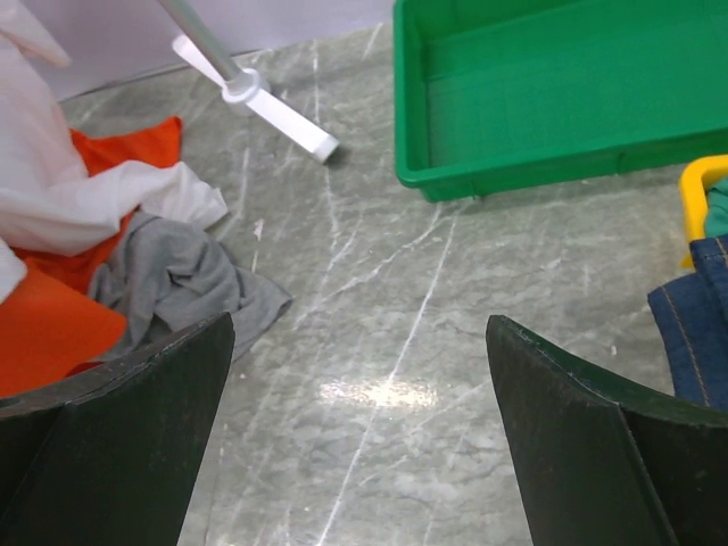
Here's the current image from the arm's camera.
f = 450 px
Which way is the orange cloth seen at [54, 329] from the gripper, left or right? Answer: left
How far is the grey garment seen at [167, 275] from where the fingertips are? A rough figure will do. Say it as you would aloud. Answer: fifteen inches
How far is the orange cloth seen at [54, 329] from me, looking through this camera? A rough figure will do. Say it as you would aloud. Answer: fourteen inches
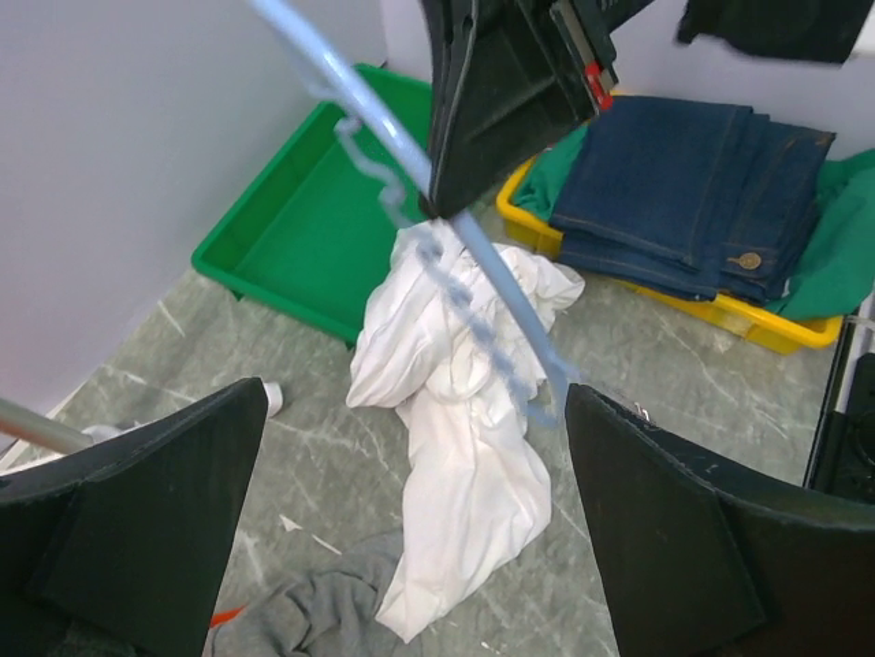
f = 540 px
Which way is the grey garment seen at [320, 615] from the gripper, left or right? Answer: left
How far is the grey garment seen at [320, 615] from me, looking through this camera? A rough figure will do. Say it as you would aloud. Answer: eighteen inches
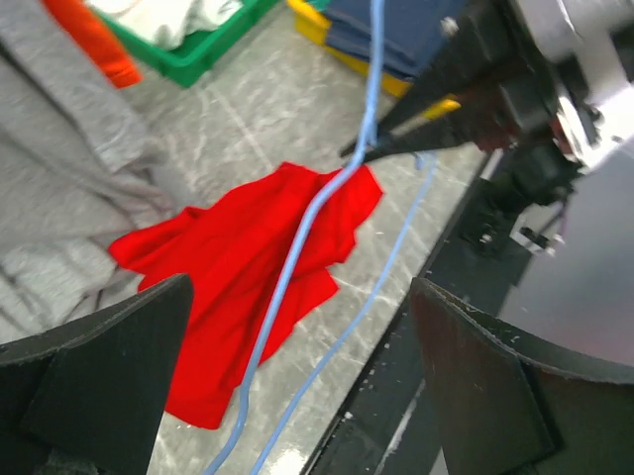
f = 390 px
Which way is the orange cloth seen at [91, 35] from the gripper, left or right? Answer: left
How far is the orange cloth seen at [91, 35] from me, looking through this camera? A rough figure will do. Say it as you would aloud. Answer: fourteen inches
